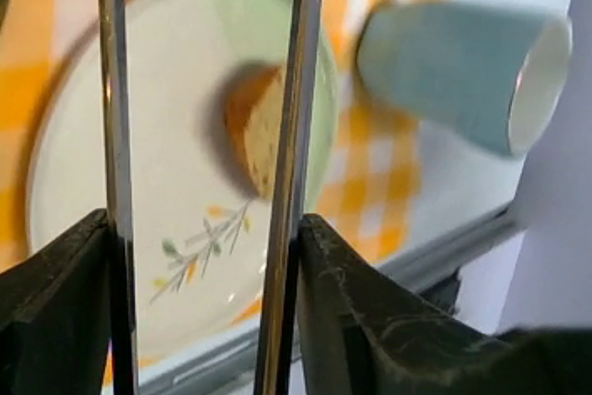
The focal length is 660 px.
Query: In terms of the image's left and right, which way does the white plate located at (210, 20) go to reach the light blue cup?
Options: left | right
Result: right
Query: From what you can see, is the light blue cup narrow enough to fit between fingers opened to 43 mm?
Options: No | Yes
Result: No
